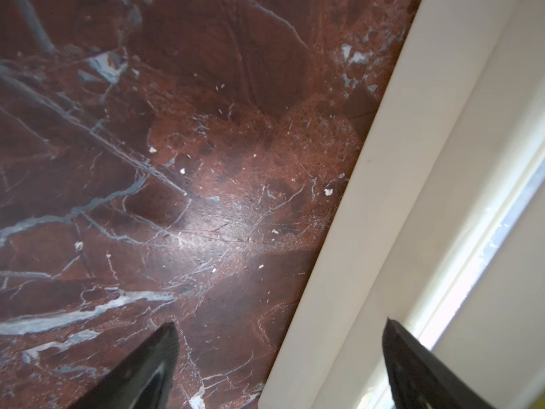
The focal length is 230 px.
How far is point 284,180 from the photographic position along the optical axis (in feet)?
0.444

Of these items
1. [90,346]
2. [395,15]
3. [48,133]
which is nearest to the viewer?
[48,133]

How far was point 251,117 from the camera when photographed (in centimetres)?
11.6

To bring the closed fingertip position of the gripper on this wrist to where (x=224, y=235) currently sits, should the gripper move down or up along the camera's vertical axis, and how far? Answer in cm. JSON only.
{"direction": "up", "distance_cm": 3.3}

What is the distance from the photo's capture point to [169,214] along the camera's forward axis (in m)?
0.123

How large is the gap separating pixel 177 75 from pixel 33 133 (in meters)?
0.060

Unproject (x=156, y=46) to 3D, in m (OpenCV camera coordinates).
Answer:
(-0.047, -0.060, 0.094)

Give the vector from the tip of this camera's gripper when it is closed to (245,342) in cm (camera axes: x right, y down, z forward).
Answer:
(-2.4, 5.1, 8.5)

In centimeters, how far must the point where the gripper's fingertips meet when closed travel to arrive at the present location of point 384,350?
4.3

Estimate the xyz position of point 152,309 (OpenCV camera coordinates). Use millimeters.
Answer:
(-73, 60, 143)

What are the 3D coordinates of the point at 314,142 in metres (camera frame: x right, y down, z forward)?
(0.025, -0.033, 0.132)

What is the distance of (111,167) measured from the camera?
106 mm

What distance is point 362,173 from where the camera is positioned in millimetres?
139

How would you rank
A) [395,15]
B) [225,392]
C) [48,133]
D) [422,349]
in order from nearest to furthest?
1. [422,349]
2. [48,133]
3. [395,15]
4. [225,392]

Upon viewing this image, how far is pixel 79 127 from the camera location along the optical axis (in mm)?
97

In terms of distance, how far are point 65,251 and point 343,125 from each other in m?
0.157

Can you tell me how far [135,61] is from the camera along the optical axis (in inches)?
3.71

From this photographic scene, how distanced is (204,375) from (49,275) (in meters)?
0.127

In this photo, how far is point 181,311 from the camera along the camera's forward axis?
0.493ft

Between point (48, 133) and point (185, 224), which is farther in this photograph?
point (185, 224)

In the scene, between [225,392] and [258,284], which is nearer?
[258,284]

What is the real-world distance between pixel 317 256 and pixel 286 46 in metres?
0.124

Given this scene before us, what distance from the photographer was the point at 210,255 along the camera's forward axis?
0.140 meters

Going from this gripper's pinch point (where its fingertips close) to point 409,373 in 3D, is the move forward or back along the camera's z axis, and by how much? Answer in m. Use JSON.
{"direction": "back", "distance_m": 0.021}

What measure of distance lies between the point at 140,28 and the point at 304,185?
102 mm

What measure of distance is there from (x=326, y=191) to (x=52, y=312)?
6.48 inches

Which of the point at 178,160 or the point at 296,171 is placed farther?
the point at 296,171
